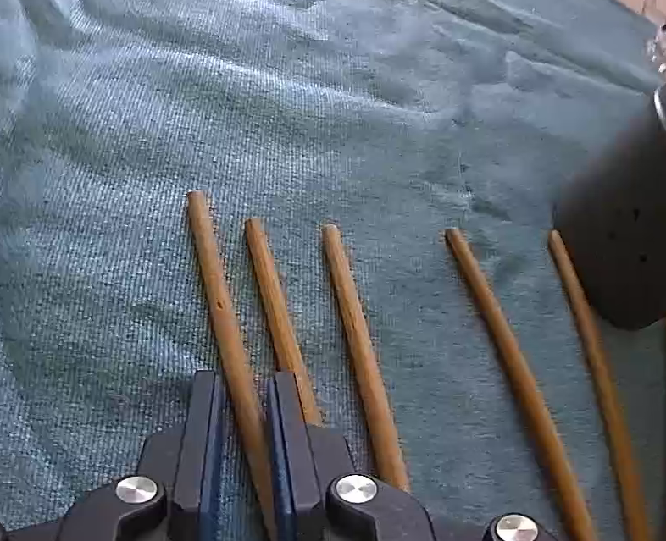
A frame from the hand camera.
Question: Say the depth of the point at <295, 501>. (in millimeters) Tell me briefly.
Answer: Depth: 76 millimeters.

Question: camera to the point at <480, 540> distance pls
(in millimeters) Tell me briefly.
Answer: Somewhere near 72 millimeters.

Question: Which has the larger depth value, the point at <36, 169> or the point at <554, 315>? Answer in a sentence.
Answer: The more distant is the point at <554, 315>.

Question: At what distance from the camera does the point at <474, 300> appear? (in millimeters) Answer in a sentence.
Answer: I'd say 174 millimeters.

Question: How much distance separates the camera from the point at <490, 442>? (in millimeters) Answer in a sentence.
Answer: I'd estimate 151 millimeters.

